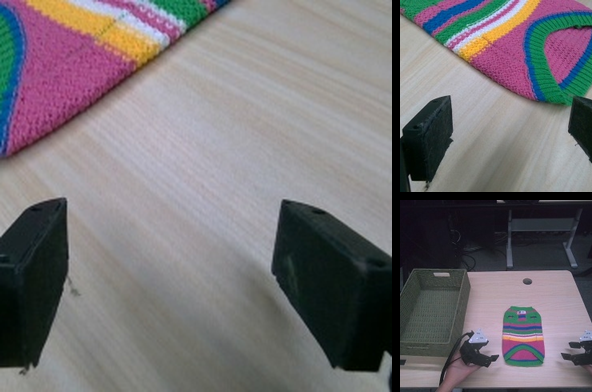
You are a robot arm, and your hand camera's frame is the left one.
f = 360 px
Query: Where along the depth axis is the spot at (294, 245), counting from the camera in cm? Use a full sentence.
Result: The spot at (294, 245) has a depth from the camera of 8.9 cm.
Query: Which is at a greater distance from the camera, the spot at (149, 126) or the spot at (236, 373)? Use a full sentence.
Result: Of the spot at (149, 126) and the spot at (236, 373), the more remote from the camera is the spot at (149, 126).
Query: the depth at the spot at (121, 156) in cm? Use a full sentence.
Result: The estimated depth of the spot at (121, 156) from the camera is 14.0 cm.
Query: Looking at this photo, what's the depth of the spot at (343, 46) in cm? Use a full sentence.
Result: From the viewpoint of this photo, the spot at (343, 46) is 16.1 cm away.
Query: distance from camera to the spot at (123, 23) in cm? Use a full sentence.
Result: In this image, the depth of the spot at (123, 23) is roughly 16.5 cm.
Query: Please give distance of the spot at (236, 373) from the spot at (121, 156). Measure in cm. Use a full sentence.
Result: As the crow flies, the spot at (236, 373) to the spot at (121, 156) is 8.6 cm.
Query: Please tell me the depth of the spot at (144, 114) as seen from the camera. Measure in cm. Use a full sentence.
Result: Measured from the camera, the spot at (144, 114) is 14.9 cm away.
